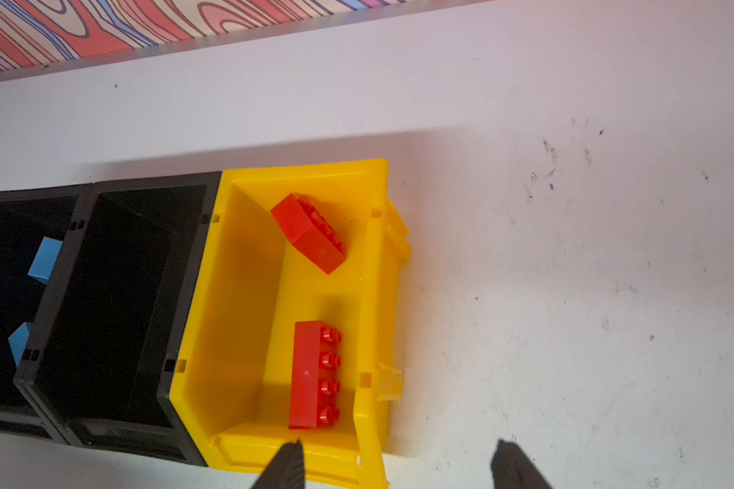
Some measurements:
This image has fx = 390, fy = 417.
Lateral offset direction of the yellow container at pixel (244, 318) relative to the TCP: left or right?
Left.
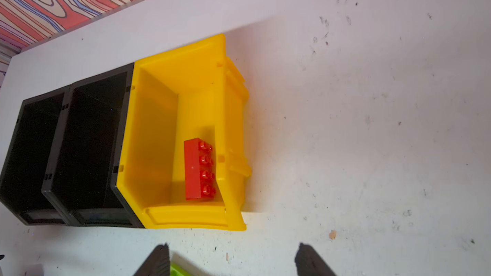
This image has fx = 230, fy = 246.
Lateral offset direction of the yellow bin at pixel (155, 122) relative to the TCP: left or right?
Left.
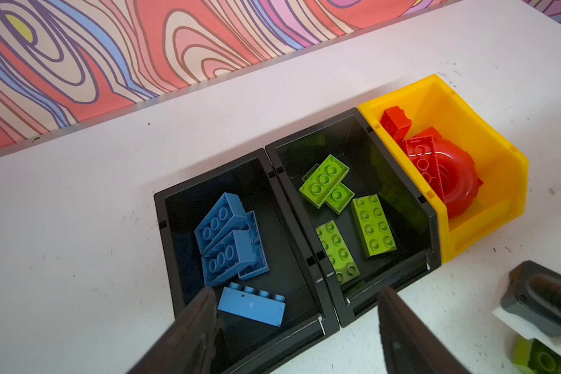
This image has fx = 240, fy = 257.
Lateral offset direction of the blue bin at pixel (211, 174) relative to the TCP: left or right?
Left.
